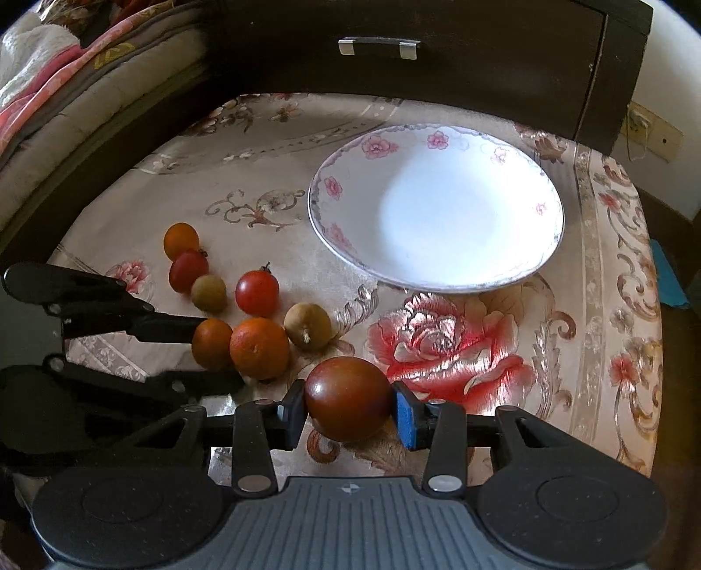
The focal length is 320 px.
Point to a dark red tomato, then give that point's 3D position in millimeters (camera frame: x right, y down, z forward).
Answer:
(348, 397), at (-1, 33, 121)

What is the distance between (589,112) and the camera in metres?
0.222

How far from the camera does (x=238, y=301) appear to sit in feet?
0.673

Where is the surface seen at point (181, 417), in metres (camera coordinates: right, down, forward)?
(-0.049, 0.031, 0.081)

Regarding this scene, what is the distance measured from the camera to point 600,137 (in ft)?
0.768

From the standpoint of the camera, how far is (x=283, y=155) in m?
0.311

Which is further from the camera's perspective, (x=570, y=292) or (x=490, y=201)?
(x=490, y=201)

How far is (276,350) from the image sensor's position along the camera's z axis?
6.91 inches

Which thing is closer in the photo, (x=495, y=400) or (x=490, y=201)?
(x=495, y=400)

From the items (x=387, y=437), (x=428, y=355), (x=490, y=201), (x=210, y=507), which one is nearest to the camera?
(x=210, y=507)

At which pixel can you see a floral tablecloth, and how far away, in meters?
(460, 347), 0.183 meters

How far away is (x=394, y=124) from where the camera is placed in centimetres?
31.4

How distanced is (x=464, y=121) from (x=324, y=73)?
18.5 cm

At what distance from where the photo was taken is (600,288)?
18.7cm

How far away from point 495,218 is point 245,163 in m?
0.257

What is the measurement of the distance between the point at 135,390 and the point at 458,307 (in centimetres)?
18.4

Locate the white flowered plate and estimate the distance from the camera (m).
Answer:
(333,189), 0.238 m

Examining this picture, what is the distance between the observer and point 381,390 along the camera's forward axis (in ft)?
0.415

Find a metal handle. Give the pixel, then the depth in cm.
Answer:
(379, 46), 26.3 cm

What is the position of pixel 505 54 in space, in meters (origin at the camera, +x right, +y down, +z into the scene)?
(0.154, -0.255, 0.223)

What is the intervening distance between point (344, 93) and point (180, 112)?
25.0 cm
